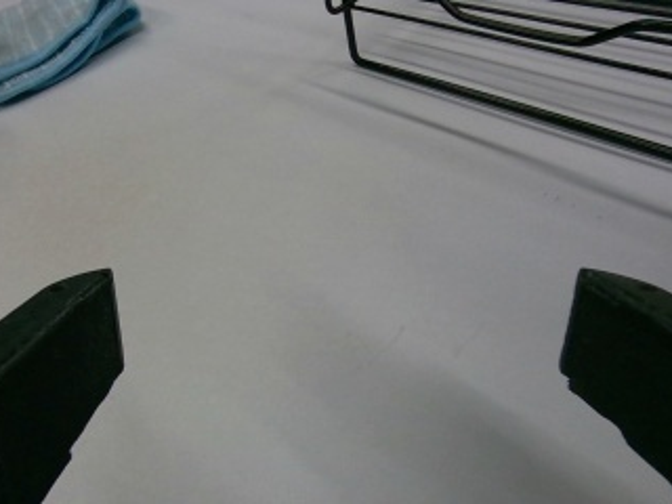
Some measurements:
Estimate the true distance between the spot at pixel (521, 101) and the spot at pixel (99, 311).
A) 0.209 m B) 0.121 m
A)
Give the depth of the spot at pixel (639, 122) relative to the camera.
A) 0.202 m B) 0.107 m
A)
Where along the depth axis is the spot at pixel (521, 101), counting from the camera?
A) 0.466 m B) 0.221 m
B)
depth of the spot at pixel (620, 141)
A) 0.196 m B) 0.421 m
A)
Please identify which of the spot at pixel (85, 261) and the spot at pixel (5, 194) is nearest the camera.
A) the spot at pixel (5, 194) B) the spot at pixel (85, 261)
B)
